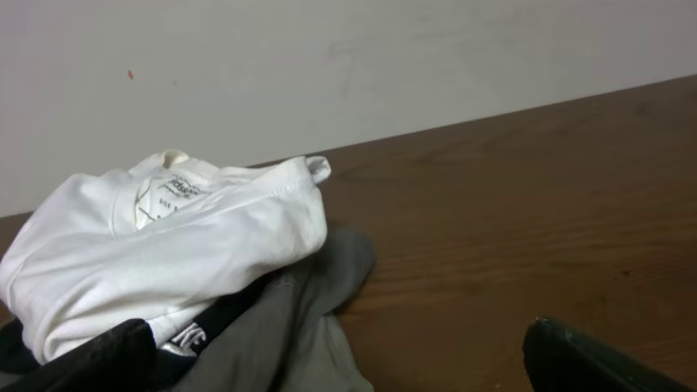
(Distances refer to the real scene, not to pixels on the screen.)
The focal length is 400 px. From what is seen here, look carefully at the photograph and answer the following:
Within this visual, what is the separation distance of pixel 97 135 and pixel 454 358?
0.556m

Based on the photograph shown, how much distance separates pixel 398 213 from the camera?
0.441 metres

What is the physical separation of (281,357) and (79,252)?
0.424ft

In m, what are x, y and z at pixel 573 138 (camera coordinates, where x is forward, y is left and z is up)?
(0.533, -0.302, 0.078)

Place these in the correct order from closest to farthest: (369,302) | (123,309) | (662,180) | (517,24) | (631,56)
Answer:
(123,309) → (369,302) → (662,180) → (517,24) → (631,56)

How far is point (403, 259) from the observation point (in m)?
0.374

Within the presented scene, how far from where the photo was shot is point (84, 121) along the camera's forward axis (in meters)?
0.547

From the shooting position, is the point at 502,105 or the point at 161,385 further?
the point at 502,105

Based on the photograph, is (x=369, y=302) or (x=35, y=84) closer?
(x=369, y=302)

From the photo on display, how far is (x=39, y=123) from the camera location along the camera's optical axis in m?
0.538

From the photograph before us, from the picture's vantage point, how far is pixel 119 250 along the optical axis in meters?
0.216

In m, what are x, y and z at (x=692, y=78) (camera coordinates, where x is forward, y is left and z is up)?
(0.648, -0.559, 0.191)

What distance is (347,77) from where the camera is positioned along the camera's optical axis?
1.898 ft

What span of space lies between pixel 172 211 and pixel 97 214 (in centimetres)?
4.6

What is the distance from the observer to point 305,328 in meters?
0.279

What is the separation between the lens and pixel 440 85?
0.607m

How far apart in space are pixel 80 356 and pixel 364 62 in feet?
1.817

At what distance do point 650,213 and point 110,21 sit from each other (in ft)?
2.135

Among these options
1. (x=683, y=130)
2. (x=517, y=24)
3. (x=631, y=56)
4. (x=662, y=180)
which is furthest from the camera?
(x=631, y=56)

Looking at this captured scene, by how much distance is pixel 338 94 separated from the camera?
1.928 ft

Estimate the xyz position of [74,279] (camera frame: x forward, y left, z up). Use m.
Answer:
(0.197, 0.140, -0.043)

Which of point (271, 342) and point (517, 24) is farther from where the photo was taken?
point (517, 24)

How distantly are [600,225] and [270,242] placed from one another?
1.037 ft
